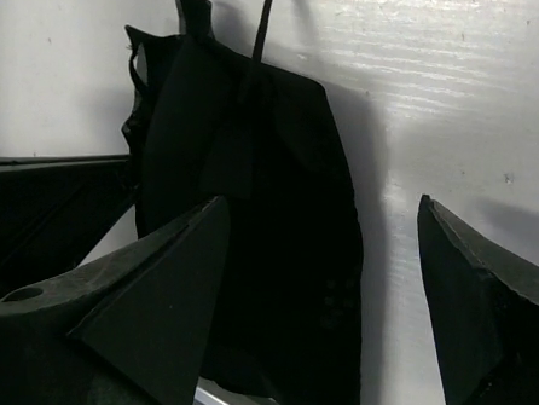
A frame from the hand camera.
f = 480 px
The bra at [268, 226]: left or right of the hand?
left
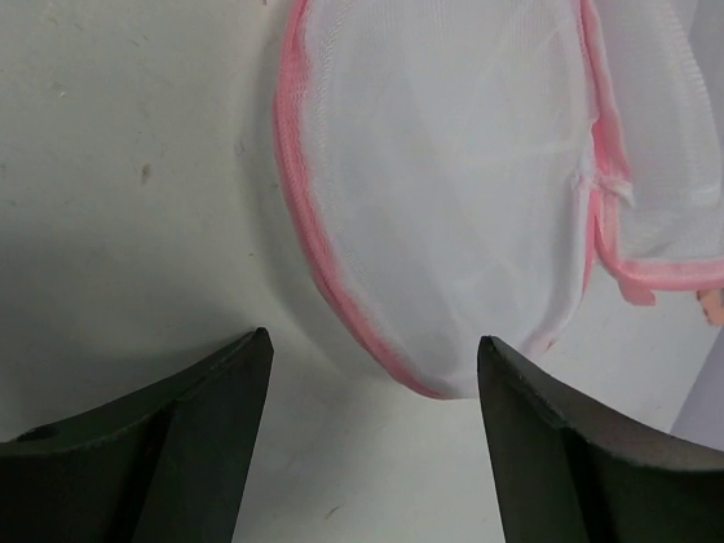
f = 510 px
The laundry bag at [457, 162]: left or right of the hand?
right
